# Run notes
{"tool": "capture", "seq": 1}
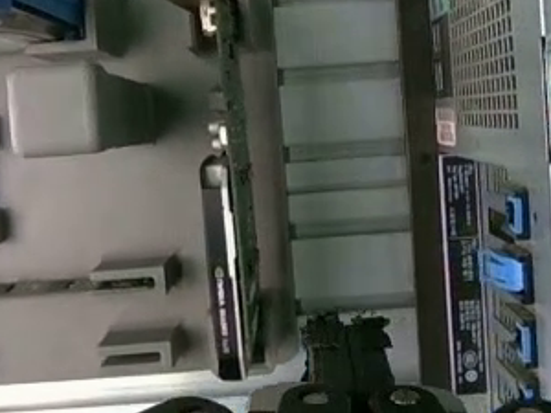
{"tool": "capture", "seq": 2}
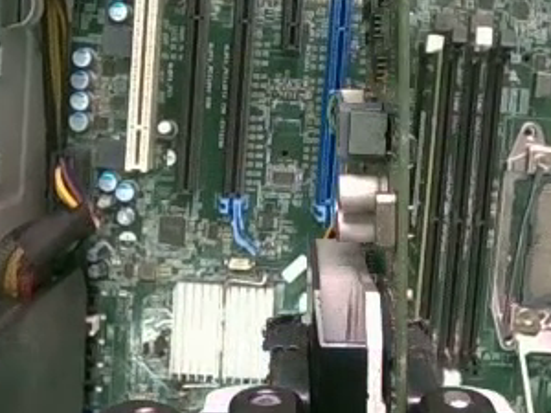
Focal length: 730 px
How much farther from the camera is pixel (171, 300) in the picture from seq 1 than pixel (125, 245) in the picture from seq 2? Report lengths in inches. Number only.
1.9

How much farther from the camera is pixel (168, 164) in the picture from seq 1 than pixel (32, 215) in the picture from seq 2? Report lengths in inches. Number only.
2.4

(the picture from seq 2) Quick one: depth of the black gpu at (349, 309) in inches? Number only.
5.2

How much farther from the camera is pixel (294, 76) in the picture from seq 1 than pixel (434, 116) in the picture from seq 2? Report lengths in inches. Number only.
2.3

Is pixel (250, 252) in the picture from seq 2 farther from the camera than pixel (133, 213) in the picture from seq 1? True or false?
False.

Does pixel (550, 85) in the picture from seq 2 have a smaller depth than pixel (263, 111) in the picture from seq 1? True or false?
True.

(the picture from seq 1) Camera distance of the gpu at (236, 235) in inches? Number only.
11.5

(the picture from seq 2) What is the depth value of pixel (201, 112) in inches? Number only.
12.3

